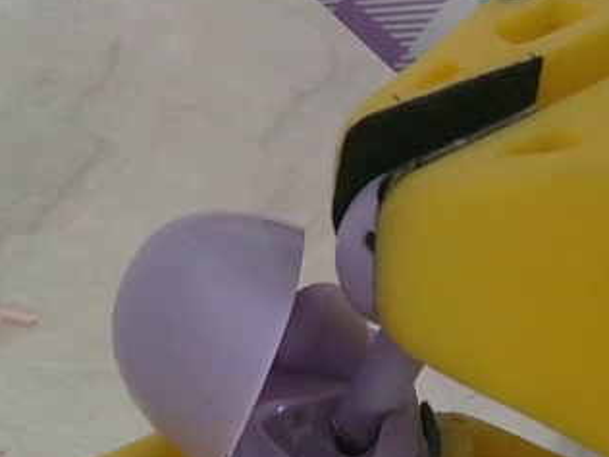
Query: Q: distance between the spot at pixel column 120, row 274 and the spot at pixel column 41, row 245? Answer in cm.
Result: 4cm
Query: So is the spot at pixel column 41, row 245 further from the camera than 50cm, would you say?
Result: No
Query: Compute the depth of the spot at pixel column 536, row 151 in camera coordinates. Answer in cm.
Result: 6cm
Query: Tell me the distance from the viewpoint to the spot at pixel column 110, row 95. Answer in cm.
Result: 49cm
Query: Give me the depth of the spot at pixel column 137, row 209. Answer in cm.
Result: 45cm
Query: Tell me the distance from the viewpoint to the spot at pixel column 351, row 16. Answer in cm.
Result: 78cm
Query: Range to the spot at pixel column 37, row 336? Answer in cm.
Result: 37cm
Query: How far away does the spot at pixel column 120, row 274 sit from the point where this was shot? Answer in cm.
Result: 42cm
